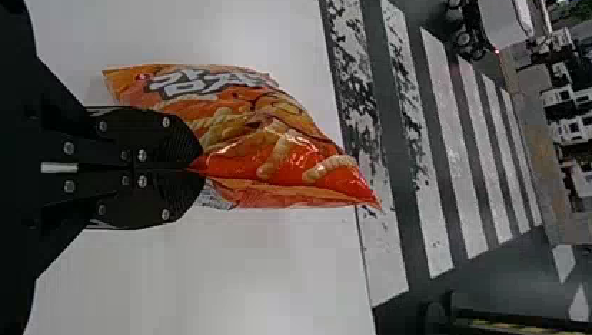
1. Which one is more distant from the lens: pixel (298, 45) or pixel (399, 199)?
The farther one is pixel (399, 199).
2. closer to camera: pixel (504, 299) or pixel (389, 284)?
Closer: pixel (389, 284)
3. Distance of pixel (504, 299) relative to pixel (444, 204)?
I get 4 feet.
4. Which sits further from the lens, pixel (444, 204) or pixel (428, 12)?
pixel (428, 12)
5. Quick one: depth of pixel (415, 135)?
About 8 feet.
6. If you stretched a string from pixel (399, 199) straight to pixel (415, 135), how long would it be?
approx 2 feet
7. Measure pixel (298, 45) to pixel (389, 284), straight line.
~5 feet
